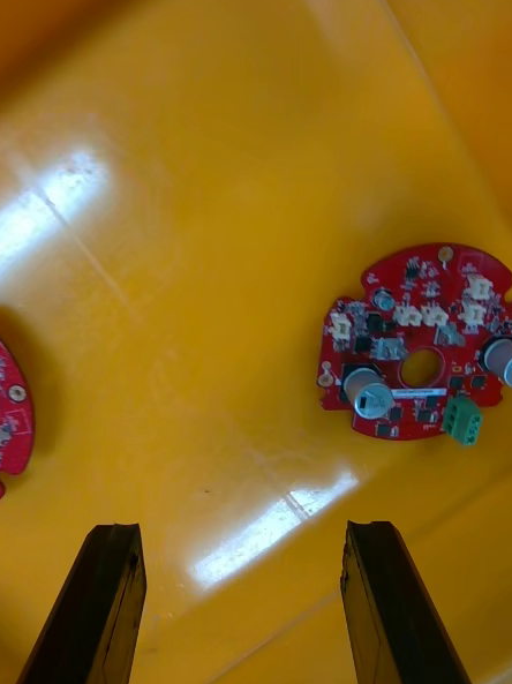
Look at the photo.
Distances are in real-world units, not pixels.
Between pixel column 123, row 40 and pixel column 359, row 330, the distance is 13.9 cm.
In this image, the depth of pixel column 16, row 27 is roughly 14.0 cm.
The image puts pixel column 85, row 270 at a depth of 17.4 cm.
